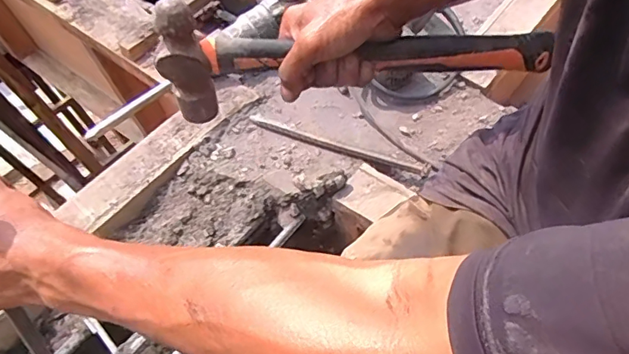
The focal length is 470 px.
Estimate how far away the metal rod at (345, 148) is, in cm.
66.1
